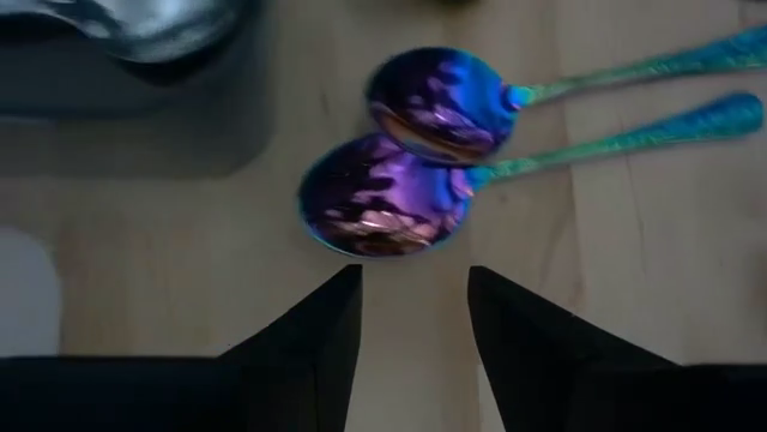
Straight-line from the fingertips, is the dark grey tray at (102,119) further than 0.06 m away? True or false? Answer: true
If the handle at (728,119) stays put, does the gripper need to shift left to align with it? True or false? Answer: false
